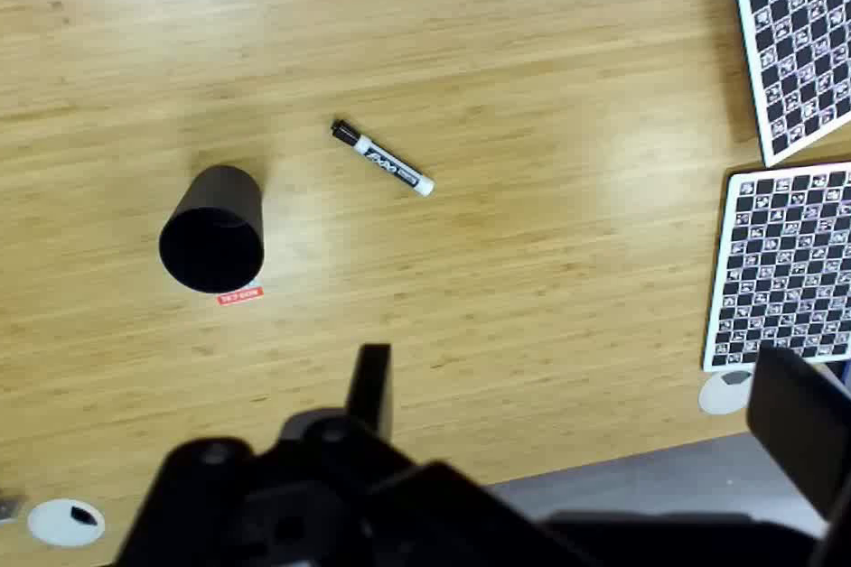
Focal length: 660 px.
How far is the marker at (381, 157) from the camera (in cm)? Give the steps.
Real span ≈ 11.8 cm
Endpoints: (333, 124), (431, 191)
Apparent span = √((431 − 333)² + (191 − 124)²) = 119 px
Distance from the camera = focal length × real span / apparent span = 660 × 11.8 / 119 = 65.4 cm
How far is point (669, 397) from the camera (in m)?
0.957
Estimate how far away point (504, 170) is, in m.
0.716
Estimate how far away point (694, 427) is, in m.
1.006
